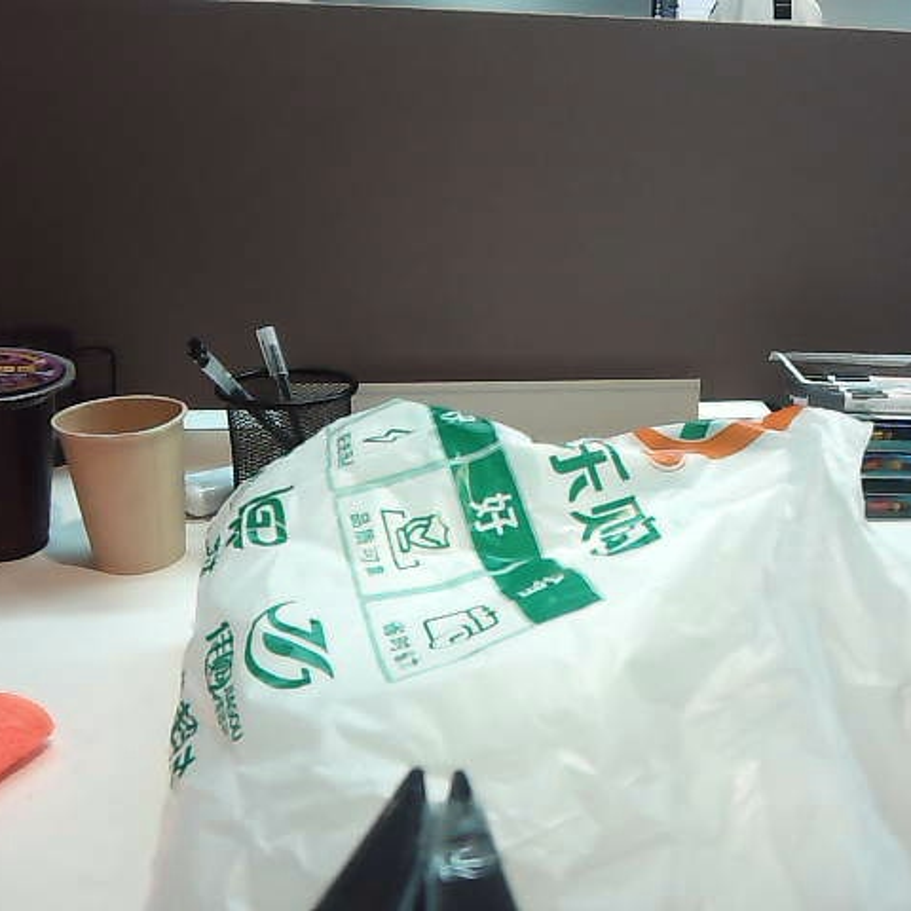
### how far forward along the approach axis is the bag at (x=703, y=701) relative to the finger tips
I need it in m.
0.131 meters

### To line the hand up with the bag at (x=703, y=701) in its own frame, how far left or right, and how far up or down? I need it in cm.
6.4 centimeters to the right, then 11.4 centimeters down

